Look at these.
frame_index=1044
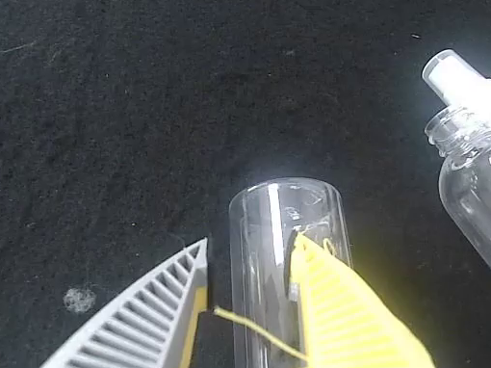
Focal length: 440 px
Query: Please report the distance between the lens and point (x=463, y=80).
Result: 197 mm
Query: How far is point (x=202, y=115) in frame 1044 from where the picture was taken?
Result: 212 mm
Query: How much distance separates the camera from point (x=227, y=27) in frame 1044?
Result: 239 mm
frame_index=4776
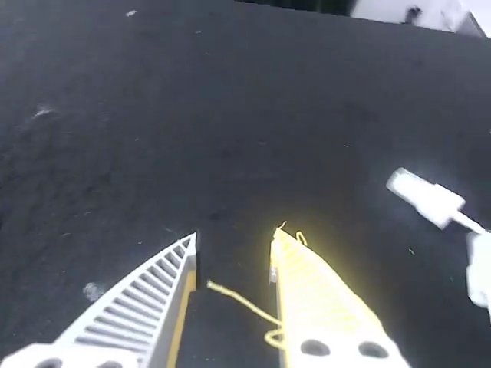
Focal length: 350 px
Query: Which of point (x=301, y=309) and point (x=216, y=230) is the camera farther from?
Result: Point (x=216, y=230)
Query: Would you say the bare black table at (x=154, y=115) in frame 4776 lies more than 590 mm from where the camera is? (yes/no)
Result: No
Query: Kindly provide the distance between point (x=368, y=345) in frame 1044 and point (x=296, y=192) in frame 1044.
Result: 64 mm
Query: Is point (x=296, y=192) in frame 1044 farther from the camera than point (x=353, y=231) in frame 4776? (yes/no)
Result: No
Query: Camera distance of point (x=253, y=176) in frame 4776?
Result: 251 mm
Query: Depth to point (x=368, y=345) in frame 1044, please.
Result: 90 mm
